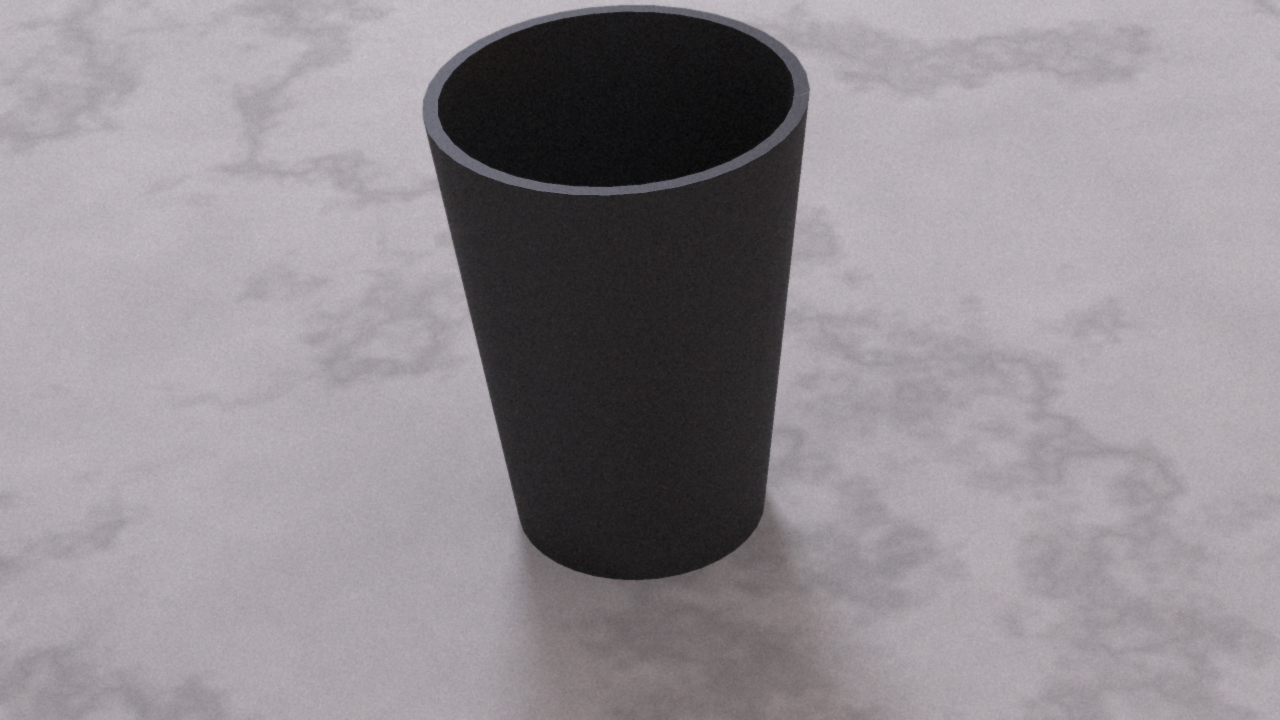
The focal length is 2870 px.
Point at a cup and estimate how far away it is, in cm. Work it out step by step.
Pixel: (626, 278)
Opposite edges: (460, 273), (785, 308)
Size in pixels = sqrt((785 - 460)^2 + (308 - 273)^2) = 327 px
Physical size ≈ 6.6 cm
Depth = focal length * physical size / size in pixels = 2870 * 6.6 / 327 = 57.9 cm
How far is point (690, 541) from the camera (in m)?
0.60
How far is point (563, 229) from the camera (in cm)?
54.1
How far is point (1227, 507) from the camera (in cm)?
61.1
